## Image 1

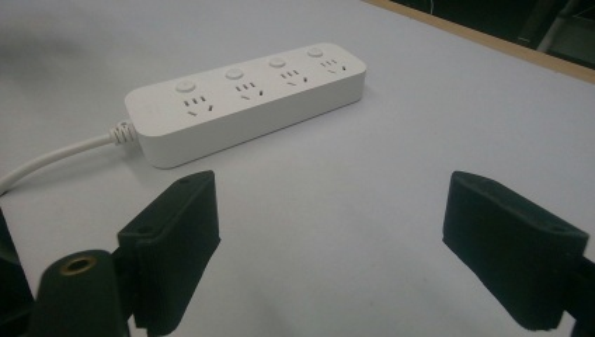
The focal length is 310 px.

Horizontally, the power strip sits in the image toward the left.
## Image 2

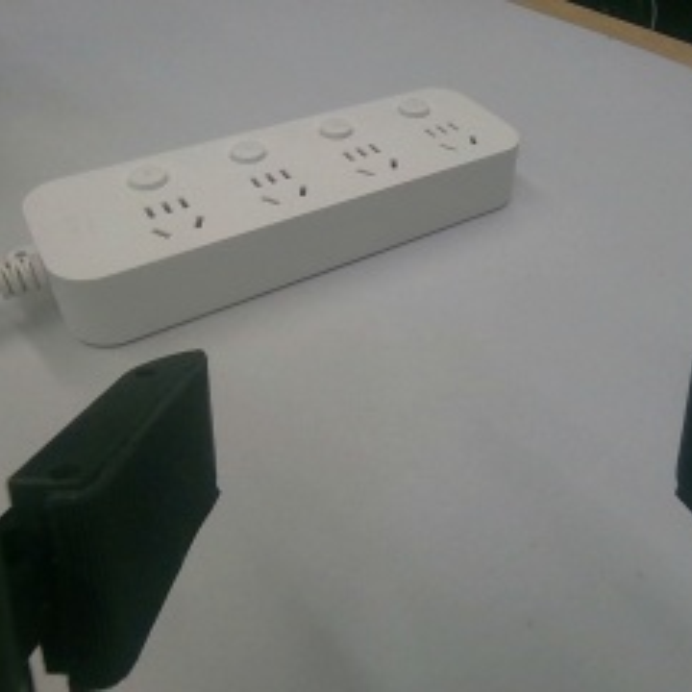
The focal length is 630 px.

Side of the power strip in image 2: left.
